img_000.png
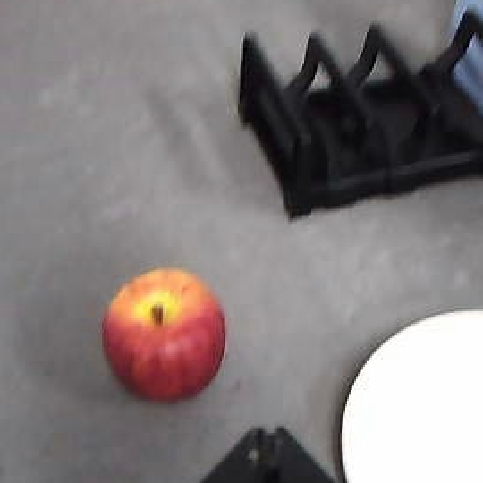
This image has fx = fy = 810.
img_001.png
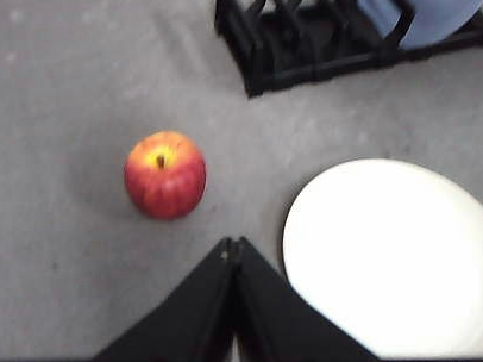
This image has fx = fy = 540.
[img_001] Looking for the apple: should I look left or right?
left
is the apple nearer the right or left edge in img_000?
left
